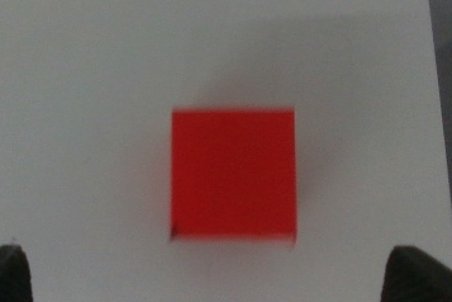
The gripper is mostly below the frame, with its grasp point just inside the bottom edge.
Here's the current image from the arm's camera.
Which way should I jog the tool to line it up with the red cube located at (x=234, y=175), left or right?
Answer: Looks like right.
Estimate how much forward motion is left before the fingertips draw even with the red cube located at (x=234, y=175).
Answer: 11 cm forward.
